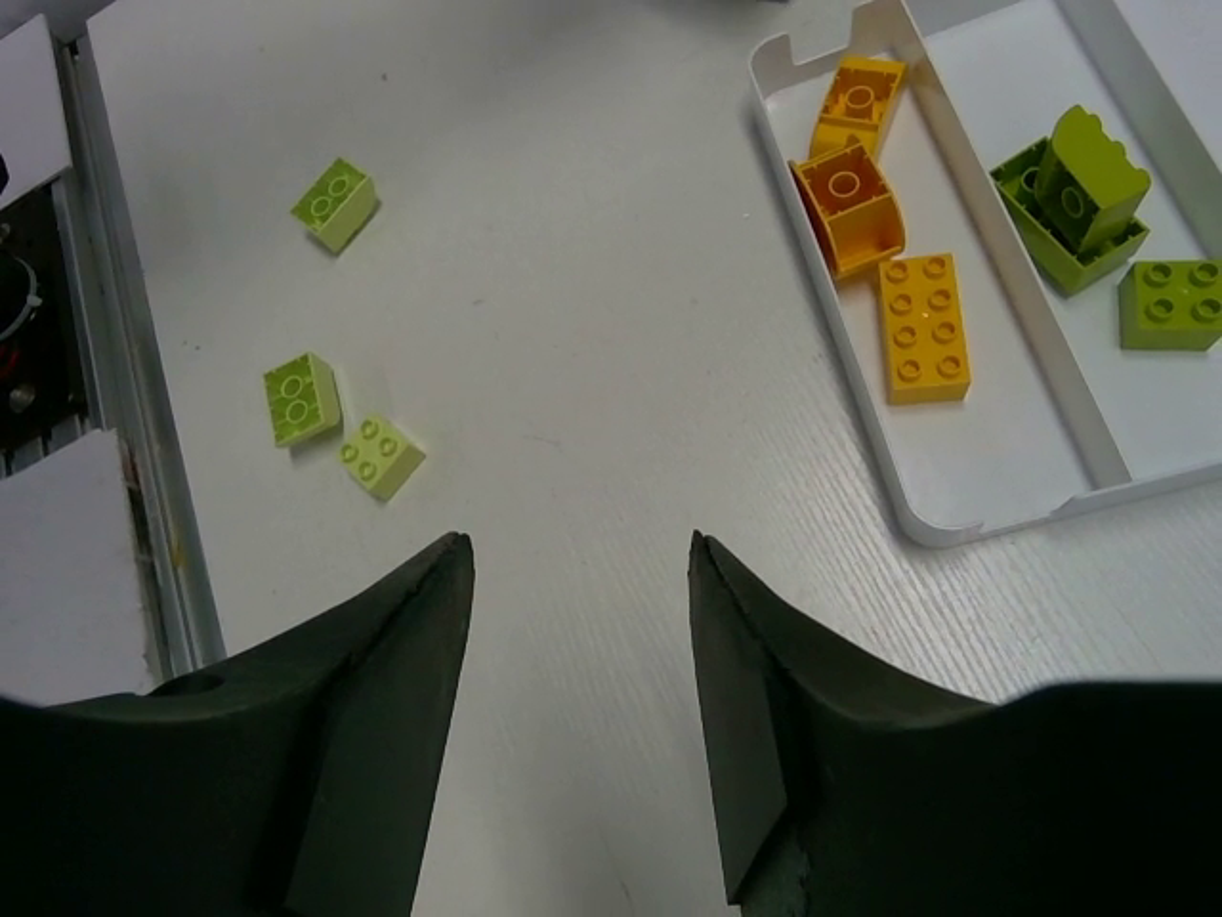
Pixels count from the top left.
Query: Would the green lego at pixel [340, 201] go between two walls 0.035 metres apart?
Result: No
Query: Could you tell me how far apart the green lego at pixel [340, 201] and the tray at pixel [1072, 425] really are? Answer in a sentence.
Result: The distance of the green lego at pixel [340, 201] from the tray at pixel [1072, 425] is about 0.406 metres.
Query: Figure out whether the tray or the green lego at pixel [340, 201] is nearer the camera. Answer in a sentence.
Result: Comparing the green lego at pixel [340, 201] and the tray, the smaller distance from the camera belongs to the tray.
